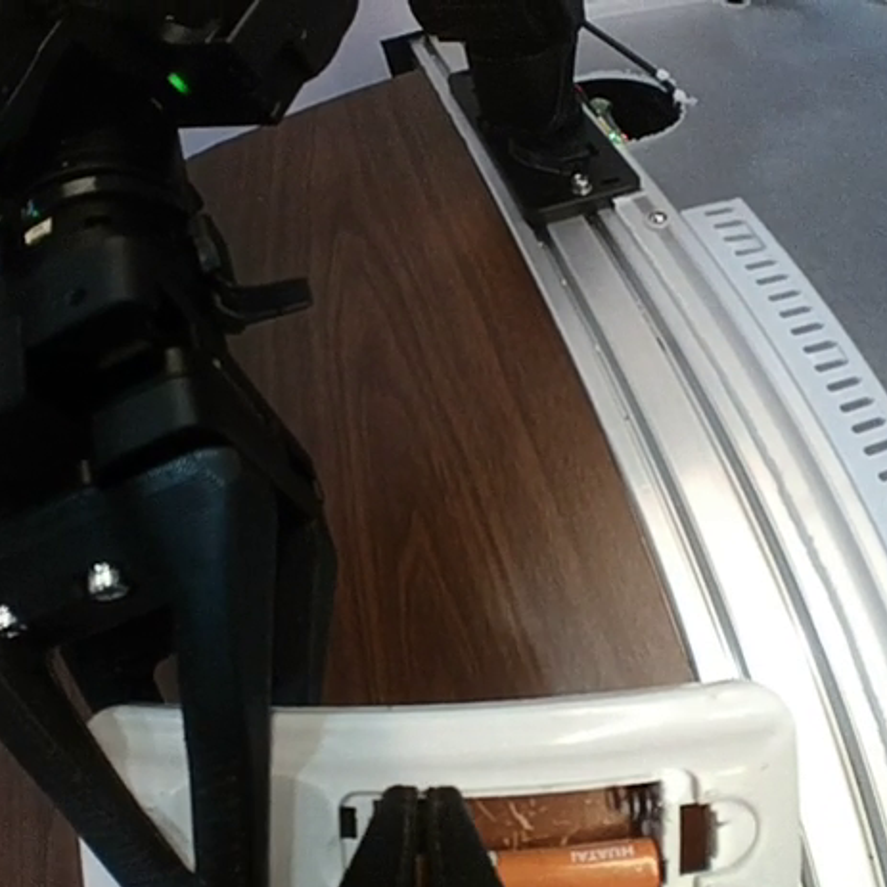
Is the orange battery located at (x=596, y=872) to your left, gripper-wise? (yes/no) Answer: no
